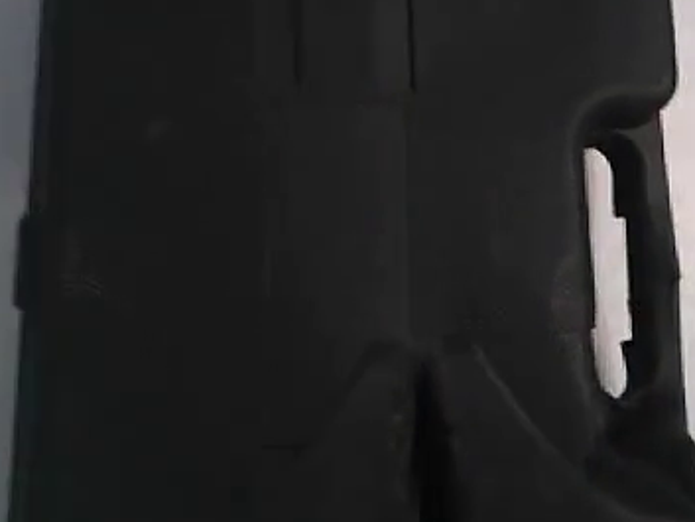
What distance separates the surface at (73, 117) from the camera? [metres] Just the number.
0.283

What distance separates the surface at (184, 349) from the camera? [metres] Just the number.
0.278

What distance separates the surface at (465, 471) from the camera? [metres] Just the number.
0.088

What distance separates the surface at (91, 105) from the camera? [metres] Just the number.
0.284

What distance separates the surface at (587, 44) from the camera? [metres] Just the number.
0.326

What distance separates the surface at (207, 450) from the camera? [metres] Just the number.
0.276

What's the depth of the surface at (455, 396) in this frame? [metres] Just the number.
0.102

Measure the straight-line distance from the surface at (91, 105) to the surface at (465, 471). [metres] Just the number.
0.223

